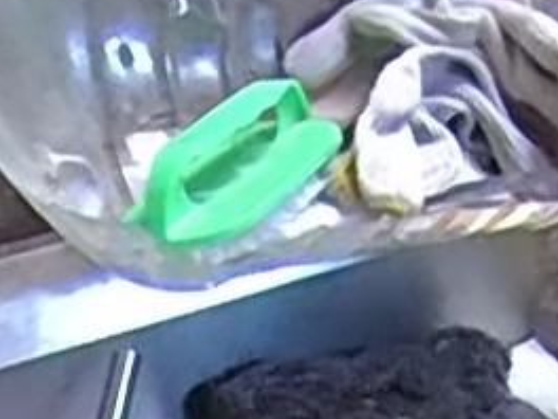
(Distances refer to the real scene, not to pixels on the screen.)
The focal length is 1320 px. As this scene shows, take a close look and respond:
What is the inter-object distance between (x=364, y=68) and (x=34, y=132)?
16.5 centimetres

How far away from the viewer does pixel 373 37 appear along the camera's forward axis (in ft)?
2.008

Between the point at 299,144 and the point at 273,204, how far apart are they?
2.33 inches

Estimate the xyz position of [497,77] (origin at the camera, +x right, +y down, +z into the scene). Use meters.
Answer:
(0.101, -0.061, 0.611)

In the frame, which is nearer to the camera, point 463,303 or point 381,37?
point 381,37

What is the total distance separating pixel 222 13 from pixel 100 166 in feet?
0.301

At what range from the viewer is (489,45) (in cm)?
60.8

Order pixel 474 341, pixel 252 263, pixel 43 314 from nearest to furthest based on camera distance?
pixel 252 263 < pixel 43 314 < pixel 474 341

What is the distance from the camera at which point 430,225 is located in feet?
1.733

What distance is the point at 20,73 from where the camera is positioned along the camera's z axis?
1.783 ft

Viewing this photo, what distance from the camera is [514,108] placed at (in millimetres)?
611

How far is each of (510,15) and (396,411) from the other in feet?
0.617

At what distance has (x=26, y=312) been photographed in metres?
0.569

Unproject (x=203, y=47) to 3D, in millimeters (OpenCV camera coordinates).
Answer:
(-33, -72, 598)

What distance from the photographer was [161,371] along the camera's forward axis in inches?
26.33

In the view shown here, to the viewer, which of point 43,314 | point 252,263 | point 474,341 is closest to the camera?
point 252,263

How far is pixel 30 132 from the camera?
1.776 ft

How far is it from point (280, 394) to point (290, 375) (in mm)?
10

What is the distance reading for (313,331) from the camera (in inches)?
25.95

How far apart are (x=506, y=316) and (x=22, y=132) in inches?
11.99

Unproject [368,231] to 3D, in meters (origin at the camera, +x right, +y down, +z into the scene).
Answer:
(0.034, 0.008, 0.498)

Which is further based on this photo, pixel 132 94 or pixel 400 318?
pixel 400 318
